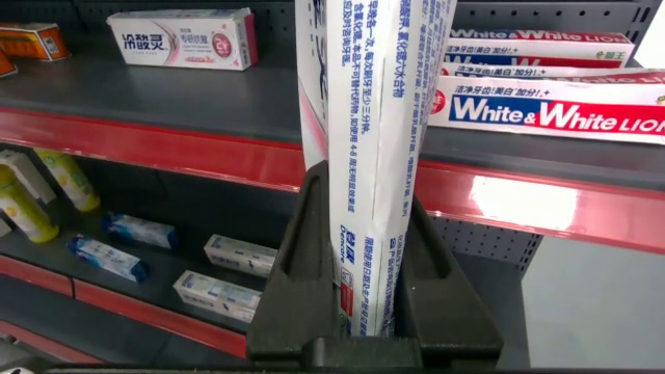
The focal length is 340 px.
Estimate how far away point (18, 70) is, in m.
0.509
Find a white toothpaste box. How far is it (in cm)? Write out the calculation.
Location: (247, 258)
Opposite edges: (235, 270), (242, 241)
Size in the image = √((242 - 235)² + (270 - 241)²) = 30 px
True size ≈ 6.2 cm
Depth = focal length · true size / size in the image = 340 · 6.2 / 30 = 70.3 cm
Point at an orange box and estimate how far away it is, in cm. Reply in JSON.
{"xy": [31, 41], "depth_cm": 52.2}
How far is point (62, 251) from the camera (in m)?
0.839
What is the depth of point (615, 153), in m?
0.239
